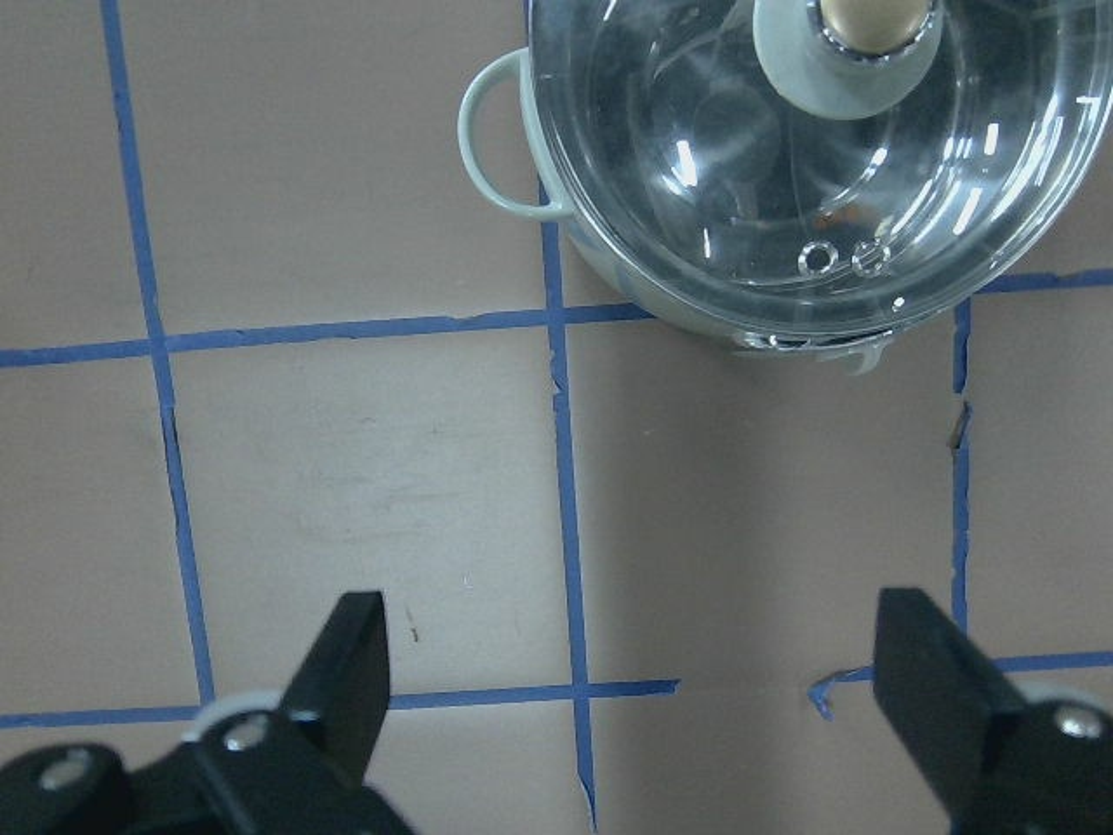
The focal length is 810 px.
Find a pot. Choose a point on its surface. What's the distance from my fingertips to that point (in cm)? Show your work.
Where the fingertips would meet: pixel (629, 612), depth ≈ 15.9 cm
Pot: pixel (783, 157), depth ≈ 41.8 cm
Forward = object depth − fingertip depth = 41.8 − 15.9 = 25.9 cm
Right of the fingertips ≈ 9.8 cm
Down from the fingertips ≈ -17.1 cm
Straight-line distance = √(forward² + right² + down²) = √(25.9² + 9.8² + (-17.1)²) = 32.5 cm
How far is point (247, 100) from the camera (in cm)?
46.0
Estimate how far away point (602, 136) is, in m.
0.38
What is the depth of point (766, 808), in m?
0.53
